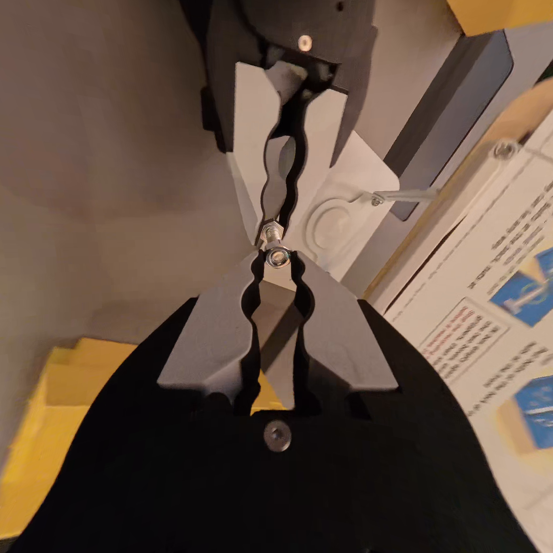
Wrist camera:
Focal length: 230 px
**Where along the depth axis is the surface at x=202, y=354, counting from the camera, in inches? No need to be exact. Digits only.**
3

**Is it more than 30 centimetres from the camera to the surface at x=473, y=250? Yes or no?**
No

